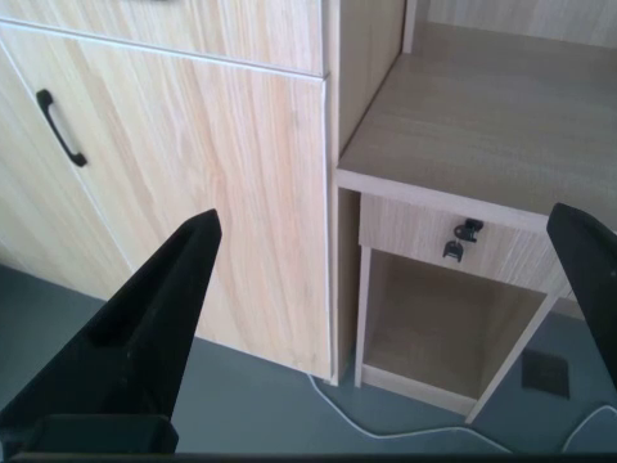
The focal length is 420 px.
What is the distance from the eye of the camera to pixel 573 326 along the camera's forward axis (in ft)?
3.425

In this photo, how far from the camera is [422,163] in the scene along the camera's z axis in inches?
19.68

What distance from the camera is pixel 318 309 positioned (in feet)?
2.427

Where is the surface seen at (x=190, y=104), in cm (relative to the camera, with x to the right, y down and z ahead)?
(-13.7, -14.8, 51.4)

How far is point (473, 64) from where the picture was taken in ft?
2.131

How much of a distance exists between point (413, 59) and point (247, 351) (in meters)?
0.705

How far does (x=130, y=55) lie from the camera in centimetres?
49.6

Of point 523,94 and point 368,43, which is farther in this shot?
point 523,94

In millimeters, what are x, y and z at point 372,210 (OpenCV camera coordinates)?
(82, -26, 539)

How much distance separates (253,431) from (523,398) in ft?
2.072

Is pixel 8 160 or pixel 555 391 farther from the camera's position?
pixel 555 391

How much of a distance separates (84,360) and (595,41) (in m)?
0.856

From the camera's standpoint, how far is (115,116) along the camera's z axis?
1.893 ft

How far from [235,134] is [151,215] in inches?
10.76

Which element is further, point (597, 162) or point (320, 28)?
point (597, 162)

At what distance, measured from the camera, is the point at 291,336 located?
0.850m

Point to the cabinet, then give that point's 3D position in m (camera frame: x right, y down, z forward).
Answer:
(189, 193), at (-0.172, -0.054, 0.635)

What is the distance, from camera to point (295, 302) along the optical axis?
29.45 inches
